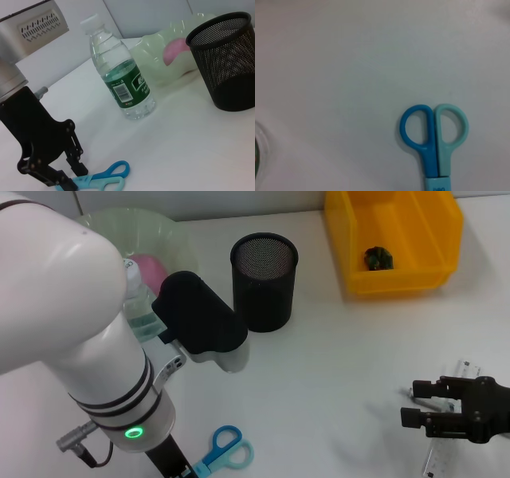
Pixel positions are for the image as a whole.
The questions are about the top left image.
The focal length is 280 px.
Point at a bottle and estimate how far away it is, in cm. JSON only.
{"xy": [122, 77], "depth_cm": 42.7}
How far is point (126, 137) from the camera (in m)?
0.44
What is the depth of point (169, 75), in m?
0.50
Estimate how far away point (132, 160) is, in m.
0.38
